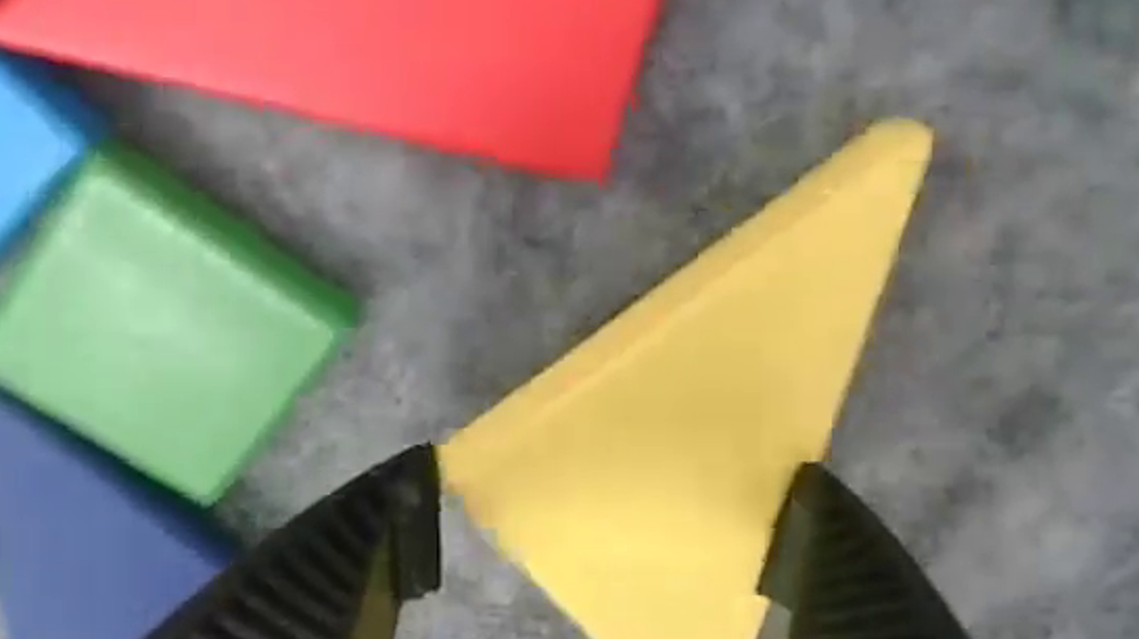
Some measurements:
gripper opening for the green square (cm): 3.4
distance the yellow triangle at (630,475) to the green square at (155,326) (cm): 5.9
